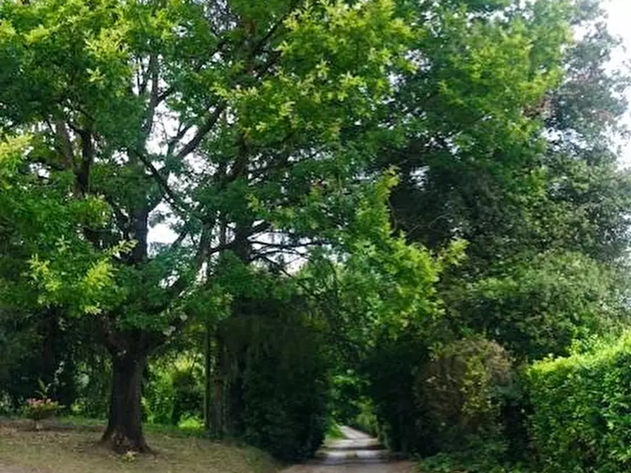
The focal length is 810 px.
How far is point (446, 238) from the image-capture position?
20.6m

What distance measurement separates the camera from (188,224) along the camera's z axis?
617 inches

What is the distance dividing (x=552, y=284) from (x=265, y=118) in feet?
26.0

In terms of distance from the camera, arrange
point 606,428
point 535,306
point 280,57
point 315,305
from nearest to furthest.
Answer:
point 606,428, point 280,57, point 535,306, point 315,305

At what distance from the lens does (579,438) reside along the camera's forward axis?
38.3ft

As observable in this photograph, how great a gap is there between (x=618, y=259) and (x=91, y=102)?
14.7 m

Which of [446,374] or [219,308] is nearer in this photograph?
[219,308]

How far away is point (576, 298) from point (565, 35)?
572cm

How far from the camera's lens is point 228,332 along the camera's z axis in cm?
2273

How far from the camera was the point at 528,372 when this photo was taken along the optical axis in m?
15.7

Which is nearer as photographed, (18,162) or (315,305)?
(18,162)

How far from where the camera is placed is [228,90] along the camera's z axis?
48.8ft

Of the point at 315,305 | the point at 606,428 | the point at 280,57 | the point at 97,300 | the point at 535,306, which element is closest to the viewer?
the point at 606,428

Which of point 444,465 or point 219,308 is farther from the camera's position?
point 444,465

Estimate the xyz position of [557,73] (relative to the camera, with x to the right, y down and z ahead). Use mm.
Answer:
(5035, -3393, 16875)

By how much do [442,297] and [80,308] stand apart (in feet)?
32.0

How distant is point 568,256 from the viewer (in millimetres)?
19234

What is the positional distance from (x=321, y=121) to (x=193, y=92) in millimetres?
3019

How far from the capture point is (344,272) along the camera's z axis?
15.1 meters

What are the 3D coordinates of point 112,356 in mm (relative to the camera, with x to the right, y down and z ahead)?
(-4354, 2572, 17391)

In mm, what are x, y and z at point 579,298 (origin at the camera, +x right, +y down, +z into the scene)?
(5766, 1364, 17672)

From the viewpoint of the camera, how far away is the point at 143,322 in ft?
48.1

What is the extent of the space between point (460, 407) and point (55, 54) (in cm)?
1121
